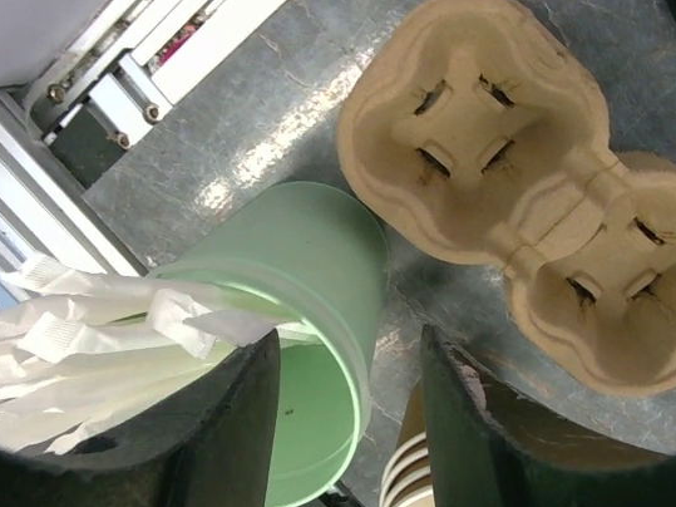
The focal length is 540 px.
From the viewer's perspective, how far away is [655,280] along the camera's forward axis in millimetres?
284

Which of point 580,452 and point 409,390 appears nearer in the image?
point 580,452

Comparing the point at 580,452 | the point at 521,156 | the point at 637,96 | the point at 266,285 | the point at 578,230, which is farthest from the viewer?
the point at 637,96

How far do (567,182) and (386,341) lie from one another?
0.545 feet

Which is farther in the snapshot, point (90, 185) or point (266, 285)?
point (90, 185)

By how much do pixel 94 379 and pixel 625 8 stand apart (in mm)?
294

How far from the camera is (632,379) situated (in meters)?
0.265

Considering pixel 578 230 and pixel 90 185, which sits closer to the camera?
pixel 578 230

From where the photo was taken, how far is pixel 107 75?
0.348 metres

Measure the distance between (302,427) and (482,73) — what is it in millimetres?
191

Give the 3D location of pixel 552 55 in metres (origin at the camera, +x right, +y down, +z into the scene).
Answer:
(0.086, -0.079, 0.217)

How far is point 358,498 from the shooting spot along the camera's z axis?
407 millimetres

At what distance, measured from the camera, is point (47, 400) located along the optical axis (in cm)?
14.2

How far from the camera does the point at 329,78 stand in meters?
0.308

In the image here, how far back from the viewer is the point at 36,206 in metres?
0.362

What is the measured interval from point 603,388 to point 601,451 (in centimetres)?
22.7

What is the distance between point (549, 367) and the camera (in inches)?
13.63

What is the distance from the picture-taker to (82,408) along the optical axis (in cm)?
14.8

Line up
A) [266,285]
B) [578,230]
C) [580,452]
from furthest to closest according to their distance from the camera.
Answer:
[578,230]
[266,285]
[580,452]

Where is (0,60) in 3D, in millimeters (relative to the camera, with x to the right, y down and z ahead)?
(-203, -116, 335)

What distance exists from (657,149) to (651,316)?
92 millimetres

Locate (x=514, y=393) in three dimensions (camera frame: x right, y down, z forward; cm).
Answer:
(3.1, 2.5, 9.4)

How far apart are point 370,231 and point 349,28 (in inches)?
4.38
